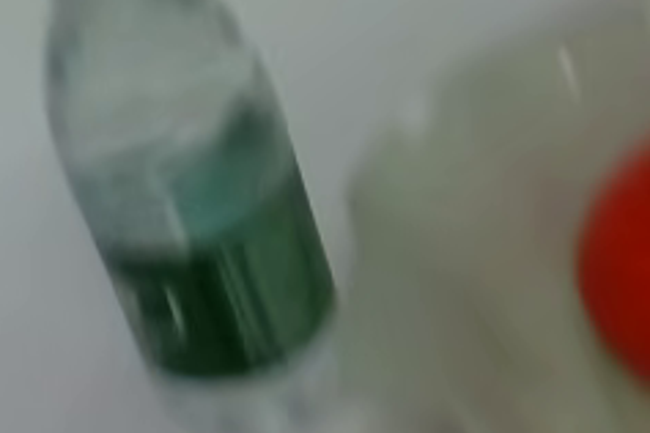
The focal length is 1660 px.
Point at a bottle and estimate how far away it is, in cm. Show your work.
Pixel: (171, 132)
Opposite edges: (74, 195), (280, 112)
Apparent span = √((280 - 74)² + (195 - 112)²) = 222 px
Physical span ≈ 5.8 cm
Distance from the camera = focal length · physical span / apparent span = 1660 · 5.8 / 222 = 43.4 cm
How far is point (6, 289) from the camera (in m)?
0.568
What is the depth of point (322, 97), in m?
0.609
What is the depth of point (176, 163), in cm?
41.7
